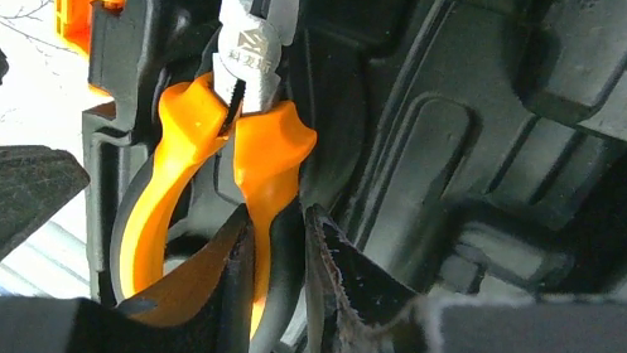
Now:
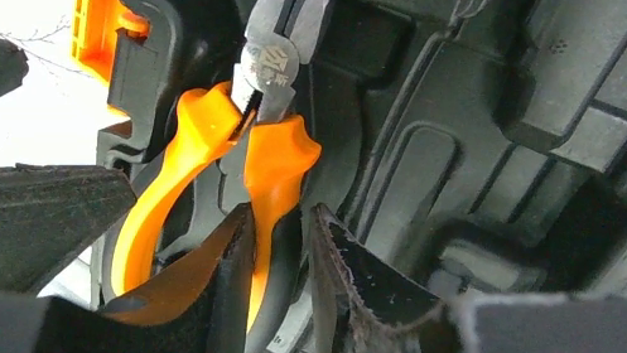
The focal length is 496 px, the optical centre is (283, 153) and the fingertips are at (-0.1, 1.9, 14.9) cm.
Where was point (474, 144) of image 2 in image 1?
[492, 116]
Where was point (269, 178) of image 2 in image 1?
[261, 174]
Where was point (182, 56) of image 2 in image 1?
[161, 28]
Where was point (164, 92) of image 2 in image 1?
[145, 69]
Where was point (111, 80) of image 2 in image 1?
[90, 57]
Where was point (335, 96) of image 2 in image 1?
[335, 67]
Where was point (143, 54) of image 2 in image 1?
[120, 28]
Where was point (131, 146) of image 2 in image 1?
[116, 128]
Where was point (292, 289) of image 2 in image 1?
[297, 283]
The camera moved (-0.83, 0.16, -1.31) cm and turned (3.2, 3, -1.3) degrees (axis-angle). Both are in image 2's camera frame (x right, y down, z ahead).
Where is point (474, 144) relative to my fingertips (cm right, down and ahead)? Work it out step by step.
In image 1: (492, 116)
Lens distortion: small
Without the rotation = (492, 116) rotated by (-3.2, -3, 1.3) degrees = (462, 149)
Parallax in x = 462 − 474 = -12 px
Pixels from centre = 462 − 283 = 179 px
Depth = (focal length × move right − pixels from centre × move ahead) ÷ parallax = (496 × (-0.83) − 179 × (-1.31)) ÷ (-12) = (-411.68 − (-234.49)) ÷ (-12) = -177.19 ÷ (-12) = 14.8 cm
Right of the camera = (x − centre x) × depth ÷ focal length = (474 − 283) × 14.8 ÷ 496 = 5.7 cm
Down from the camera = (y − centre y) × depth ÷ focal length = (144 − 153) × 14.8 ÷ 496 = -0.3 cm
Offset = (right, down, depth) − fingertips = (5.7, -0.3, 14.8) − (-0.1, 1.9, 14.9) = (5.8, -2.2, -0.1) cm
Is that point where the fingertips would close? no
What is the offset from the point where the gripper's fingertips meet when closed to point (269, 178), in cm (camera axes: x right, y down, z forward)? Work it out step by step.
In image 1: (261, 174)
Lens distortion: small
Without the rotation = (261, 174) rotated by (-3.2, -3, 1.3) degrees = (234, 201)
Parallax in x = 234 − 269 = -35 px
Pixels from centre = 234 − 283 = -49 px
Depth = (focal length × move right − pixels from centre × move ahead) ÷ parallax = (496 × (-0.83) − (-49) × (-1.31)) ÷ (-35) = (-411.68 − 64.19) ÷ (-35) = -475.87 ÷ (-35) = 13.6 cm
Right of the camera = (x − centre x) × depth ÷ focal length = (269 − 283) × 13.6 ÷ 496 = -0.4 cm
Down from the camera = (y − centre y) × depth ÷ focal length = (178 − 153) × 13.6 ÷ 496 = 0.7 cm
Offset = (right, down, depth) − fingertips = (-0.4, 0.7, 13.6) − (-0.1, 1.9, 14.9) = (-0.3, -1.2, -1.3) cm
Is that point where the fingertips would close? maybe
